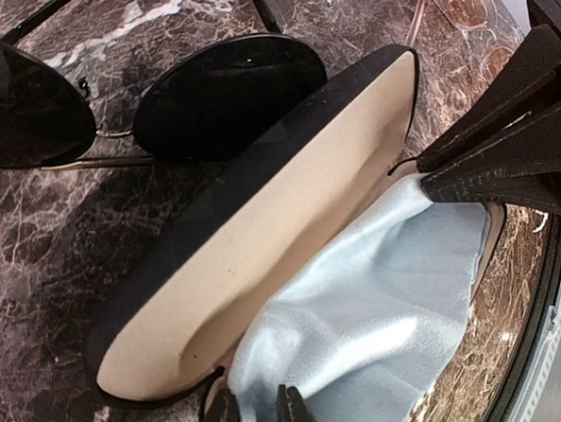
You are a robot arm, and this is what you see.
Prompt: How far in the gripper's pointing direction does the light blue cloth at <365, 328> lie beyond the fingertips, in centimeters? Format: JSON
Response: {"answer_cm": 1.1}

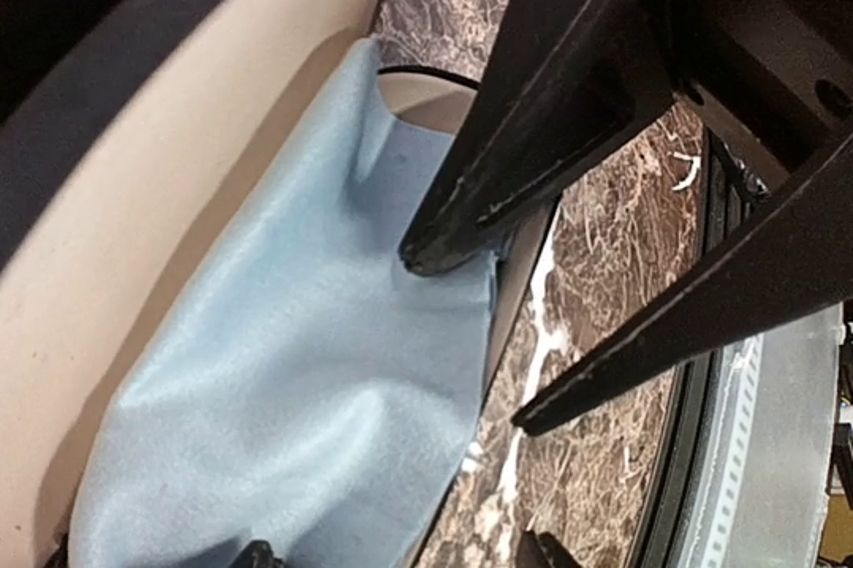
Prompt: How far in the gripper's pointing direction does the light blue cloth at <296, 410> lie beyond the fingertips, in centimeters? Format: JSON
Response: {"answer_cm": 1.4}

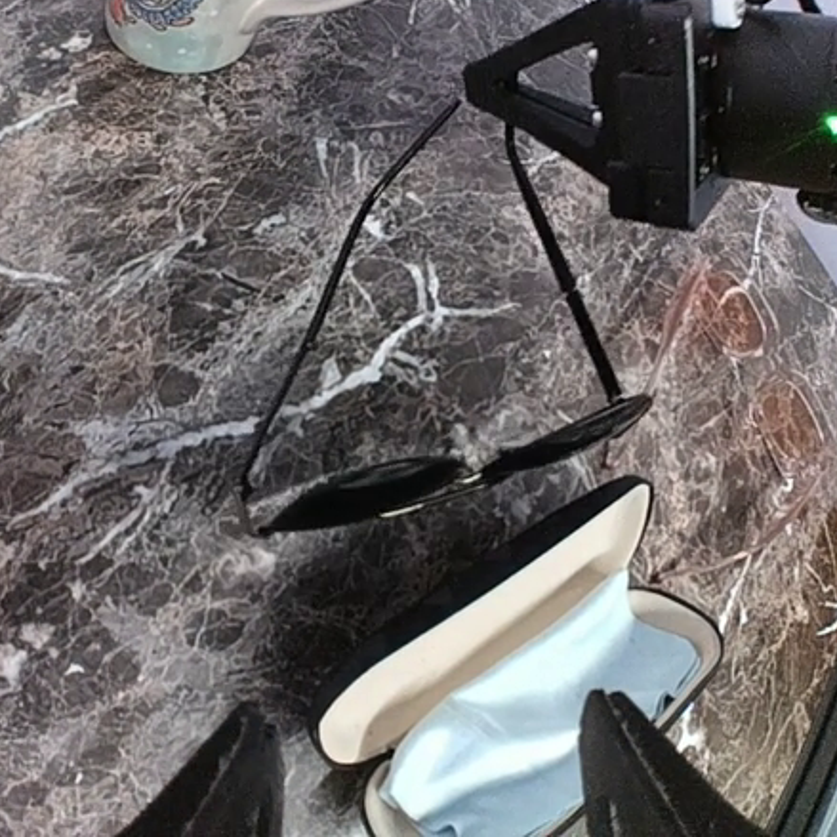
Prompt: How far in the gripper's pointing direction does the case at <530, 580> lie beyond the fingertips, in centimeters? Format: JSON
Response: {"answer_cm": 10.8}

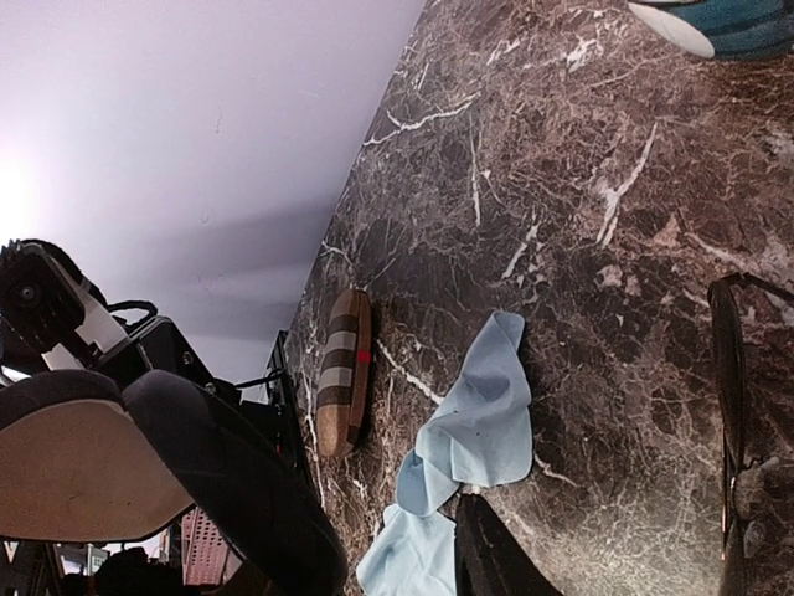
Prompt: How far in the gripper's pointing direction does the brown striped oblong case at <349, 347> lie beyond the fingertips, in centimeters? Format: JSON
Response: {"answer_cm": 25.5}

